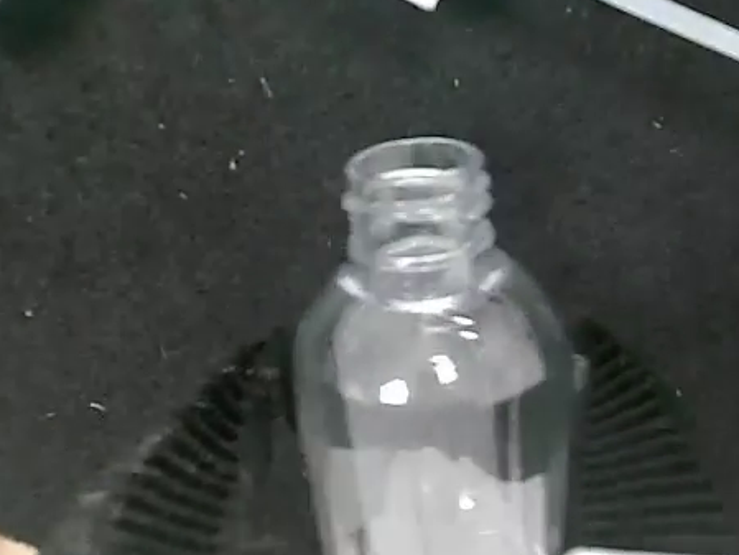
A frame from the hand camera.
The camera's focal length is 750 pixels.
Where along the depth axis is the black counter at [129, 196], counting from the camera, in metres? 0.126 m
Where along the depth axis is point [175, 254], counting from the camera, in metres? 0.130 m
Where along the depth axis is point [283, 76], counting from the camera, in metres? 0.116 m
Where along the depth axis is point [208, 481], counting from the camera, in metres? 0.100 m
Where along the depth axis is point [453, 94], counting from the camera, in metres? 0.117 m
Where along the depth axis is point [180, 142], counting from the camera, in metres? 0.121 m
